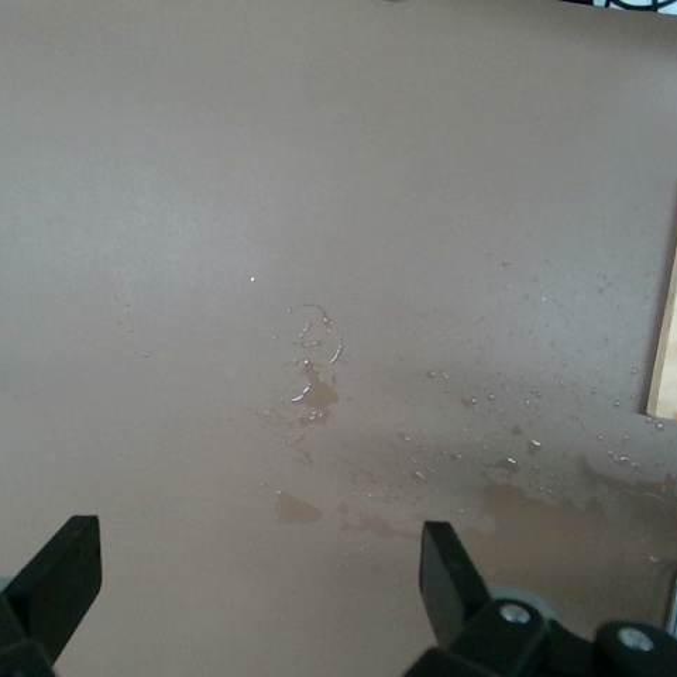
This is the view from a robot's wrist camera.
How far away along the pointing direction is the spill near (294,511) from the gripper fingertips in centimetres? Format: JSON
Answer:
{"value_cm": 40.5}
